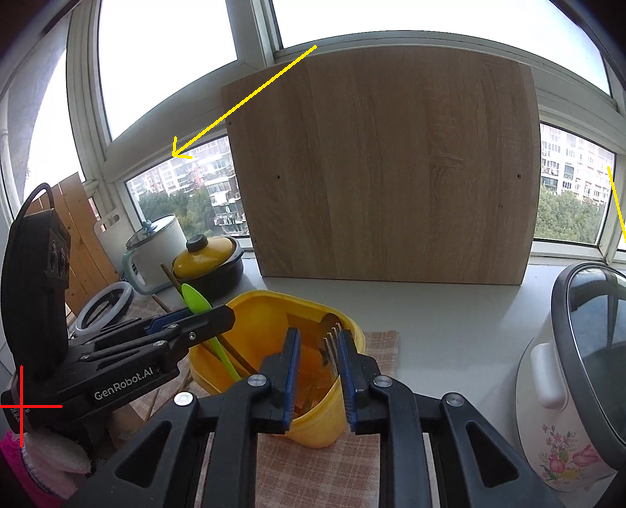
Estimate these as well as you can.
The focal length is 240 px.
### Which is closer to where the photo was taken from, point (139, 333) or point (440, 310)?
point (139, 333)

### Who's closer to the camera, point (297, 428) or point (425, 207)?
point (297, 428)

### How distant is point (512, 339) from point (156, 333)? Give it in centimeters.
about 43.0 centimeters

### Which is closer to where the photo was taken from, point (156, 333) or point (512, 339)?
point (156, 333)

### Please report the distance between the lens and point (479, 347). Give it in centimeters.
about 28.0 centimeters

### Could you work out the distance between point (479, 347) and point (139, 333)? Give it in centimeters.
about 40.3 centimeters

